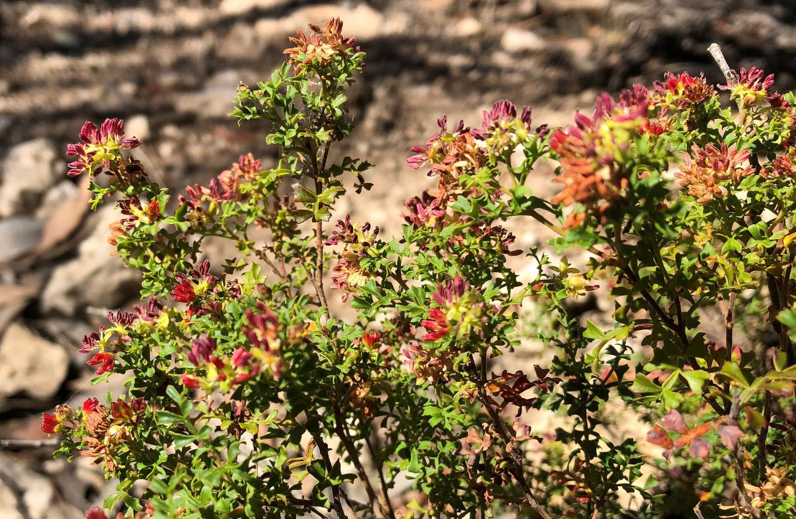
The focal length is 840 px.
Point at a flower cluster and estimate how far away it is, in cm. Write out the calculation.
Pixel: (596, 156)
Edges: (568, 226), (634, 95)
Size in pixels = √((634 - 568)² + (226 - 95)²) = 147 px
Real size ≈ 3.6 cm
Depth = focal length · real size / size in pixels = 840 · 3.6 / 147 = 20.6 cm
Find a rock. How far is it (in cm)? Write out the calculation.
Pixel: (91, 274)
Edges: (61, 313), (119, 214)
Size in pixels = √((119 - 61)² + (313 - 214)²) = 115 px
Real size ≈ 7.6 cm
Depth = focal length · real size / size in pixels = 840 · 7.6 / 115 = 55.5 cm
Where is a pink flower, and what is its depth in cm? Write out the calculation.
Pixel: (98, 147)
Edges: (67, 173), (123, 130)
Size in pixels = √((123 - 67)² + (173 - 130)²) = 71 px
Real size ≈ 2.4 cm
Depth = focal length · real size / size in pixels = 840 · 2.4 / 71 = 28.4 cm
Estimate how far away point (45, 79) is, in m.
0.750
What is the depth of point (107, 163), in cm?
28.9
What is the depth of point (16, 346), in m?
0.510
